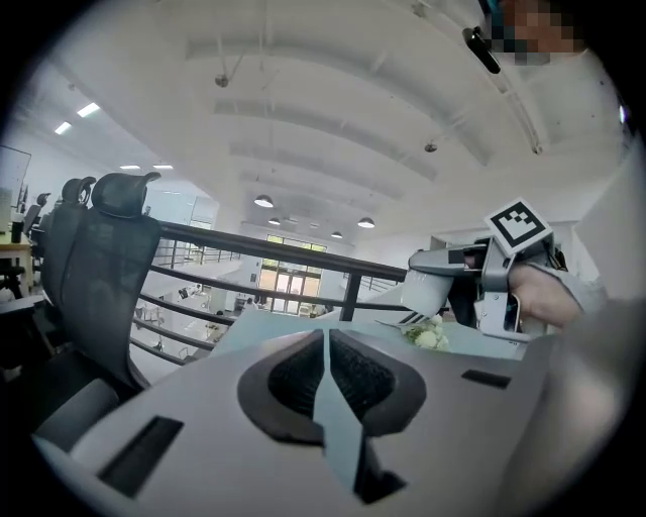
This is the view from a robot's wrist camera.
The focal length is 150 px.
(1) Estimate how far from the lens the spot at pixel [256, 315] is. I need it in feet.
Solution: The camera sees the spot at pixel [256, 315] at a depth of 1.6 feet.
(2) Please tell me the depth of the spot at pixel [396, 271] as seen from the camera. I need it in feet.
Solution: Measured from the camera, the spot at pixel [396, 271] is 2.6 feet away.
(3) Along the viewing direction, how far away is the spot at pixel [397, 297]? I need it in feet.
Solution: In this image, the depth of the spot at pixel [397, 297] is roughly 8.4 feet.
